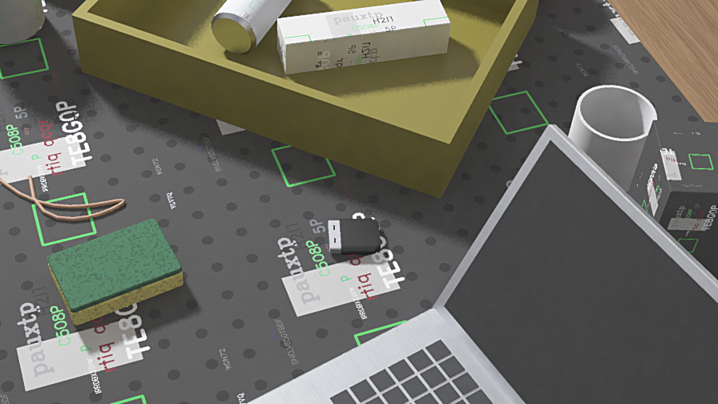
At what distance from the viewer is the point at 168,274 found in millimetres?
970

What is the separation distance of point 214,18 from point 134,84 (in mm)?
108

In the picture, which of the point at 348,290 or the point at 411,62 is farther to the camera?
the point at 411,62

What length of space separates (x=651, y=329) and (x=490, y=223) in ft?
0.552

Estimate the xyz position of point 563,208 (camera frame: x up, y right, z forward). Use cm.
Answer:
(-0.5, 15.9, 87.1)

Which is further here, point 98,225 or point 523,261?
point 98,225

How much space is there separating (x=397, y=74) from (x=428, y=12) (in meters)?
0.075

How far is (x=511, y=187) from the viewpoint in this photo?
0.908 metres

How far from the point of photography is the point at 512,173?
110.4 centimetres

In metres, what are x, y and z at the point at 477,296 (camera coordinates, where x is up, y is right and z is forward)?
(-0.079, 0.099, 0.939)

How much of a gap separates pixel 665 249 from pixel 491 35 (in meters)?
0.486

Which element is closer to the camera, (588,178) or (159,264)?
(588,178)

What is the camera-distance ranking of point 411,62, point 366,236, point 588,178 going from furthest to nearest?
point 411,62
point 366,236
point 588,178

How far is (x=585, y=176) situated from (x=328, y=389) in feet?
0.882

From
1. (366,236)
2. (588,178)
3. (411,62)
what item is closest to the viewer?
(588,178)

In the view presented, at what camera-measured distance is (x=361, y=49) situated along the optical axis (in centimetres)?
117.7

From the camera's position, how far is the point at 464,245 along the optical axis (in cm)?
104.0

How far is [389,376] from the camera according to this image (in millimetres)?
926

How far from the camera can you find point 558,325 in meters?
0.880

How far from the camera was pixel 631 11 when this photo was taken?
257.4 centimetres

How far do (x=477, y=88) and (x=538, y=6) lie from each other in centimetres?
25.5

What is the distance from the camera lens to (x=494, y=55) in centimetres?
110.5

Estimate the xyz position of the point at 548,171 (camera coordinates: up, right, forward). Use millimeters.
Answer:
(24, 148, 880)
